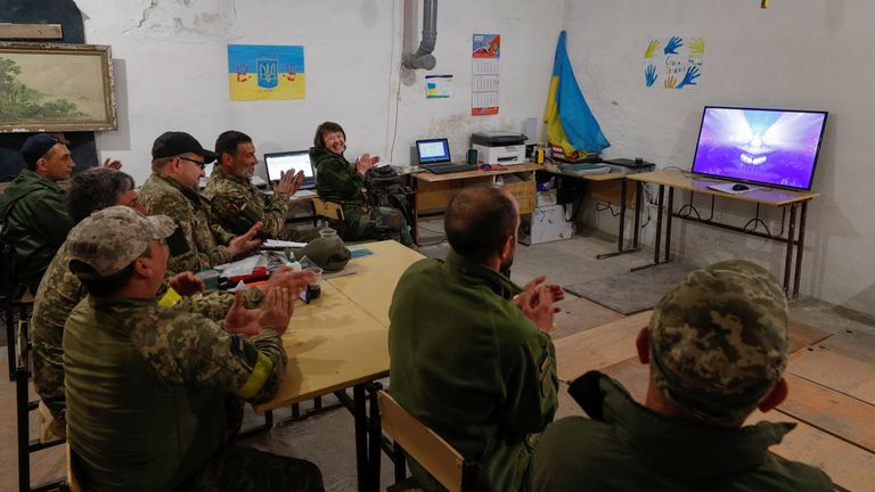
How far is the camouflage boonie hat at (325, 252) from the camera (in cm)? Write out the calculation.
Opposite edges: (294, 253), (350, 253)
Real size parallel to the image plane ≈ 24.4 cm
Size in the image = 350 - 294 = 56 px
Focal length ≈ 640 px
Depth = focal length · real size / size in the image = 640 · 24.4 / 56 = 278.9 cm
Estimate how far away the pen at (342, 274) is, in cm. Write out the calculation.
Opposite edges: (321, 277), (357, 269)
Real size parallel to the image plane ≈ 15.7 cm
Size in the image = √((357 - 321)² + (277 - 269)²) = 37 px
Depth = focal length · real size / size in the image = 640 · 15.7 / 37 = 271.6 cm
